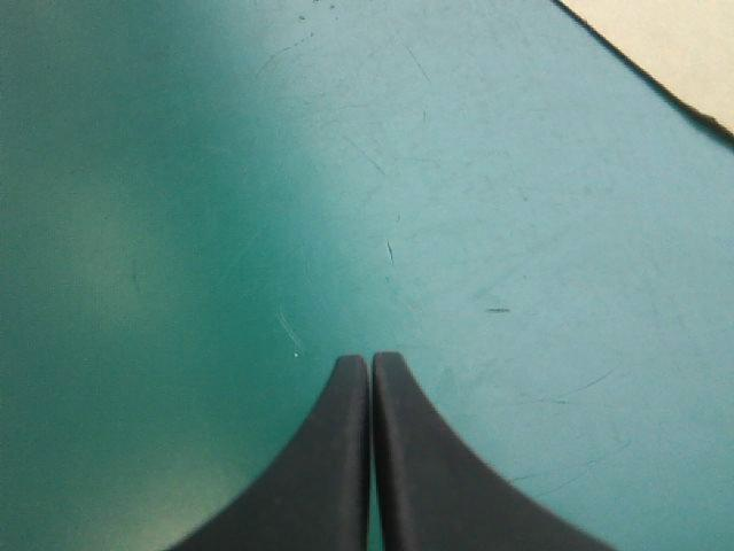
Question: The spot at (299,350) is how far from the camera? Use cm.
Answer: 23.4 cm.

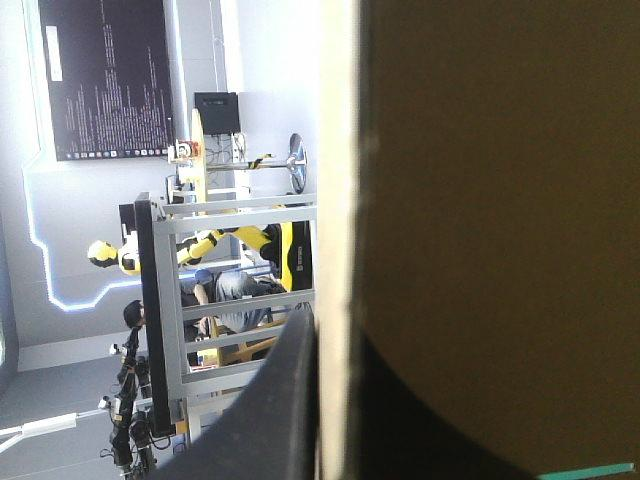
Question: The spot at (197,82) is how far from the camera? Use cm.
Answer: 365.0 cm.

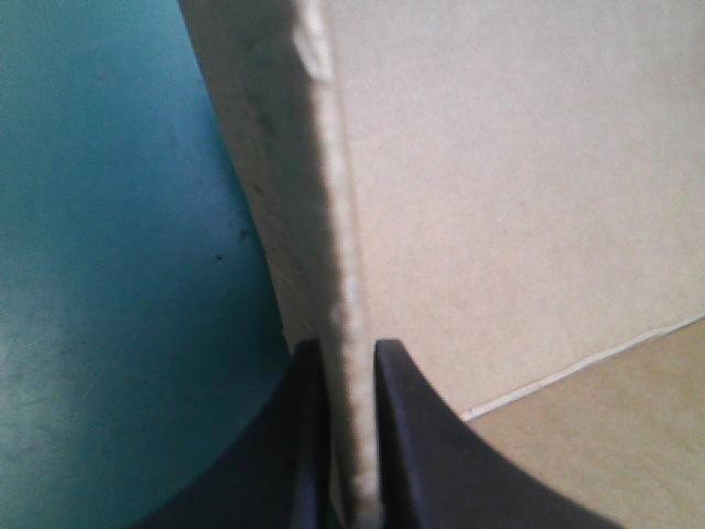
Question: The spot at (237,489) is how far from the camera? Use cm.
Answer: 6.6 cm.

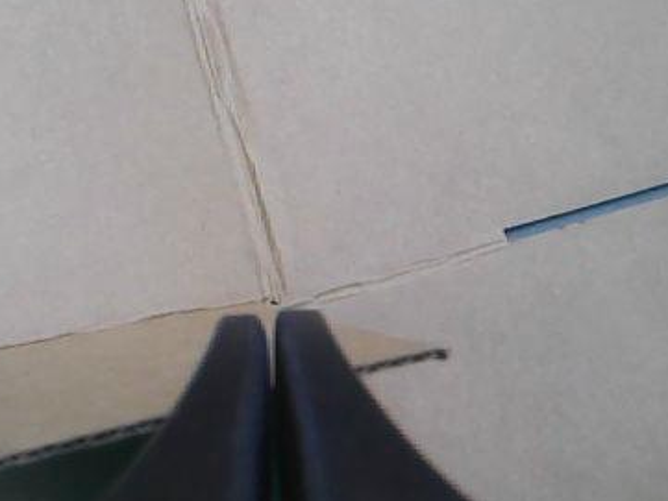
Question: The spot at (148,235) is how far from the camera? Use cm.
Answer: 23.7 cm.

